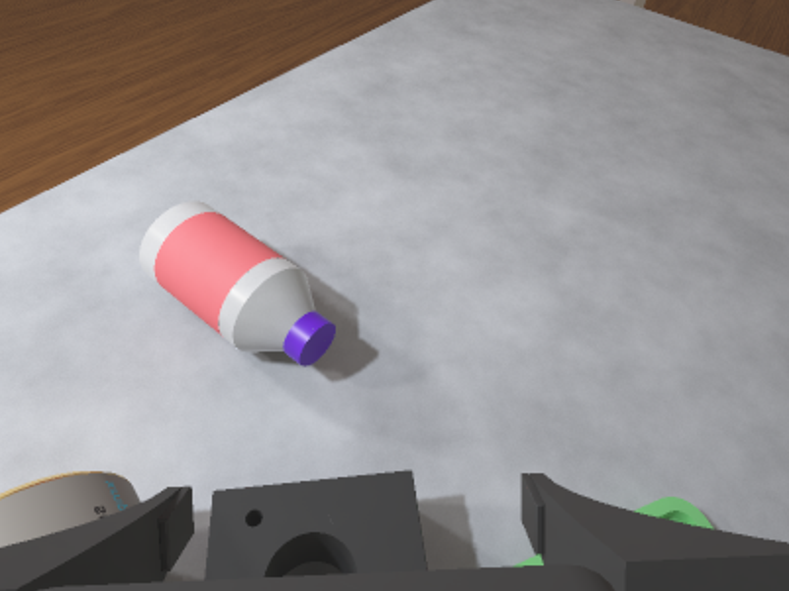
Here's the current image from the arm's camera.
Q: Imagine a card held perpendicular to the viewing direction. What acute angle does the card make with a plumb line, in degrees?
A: 49
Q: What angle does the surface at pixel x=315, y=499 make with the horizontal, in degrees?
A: 0
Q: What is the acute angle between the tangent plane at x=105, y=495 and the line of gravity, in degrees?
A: 37
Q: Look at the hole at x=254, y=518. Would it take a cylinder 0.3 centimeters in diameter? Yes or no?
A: Yes
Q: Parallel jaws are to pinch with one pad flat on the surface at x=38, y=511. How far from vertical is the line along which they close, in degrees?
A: 21
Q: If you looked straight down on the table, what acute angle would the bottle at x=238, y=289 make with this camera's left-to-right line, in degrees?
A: 39
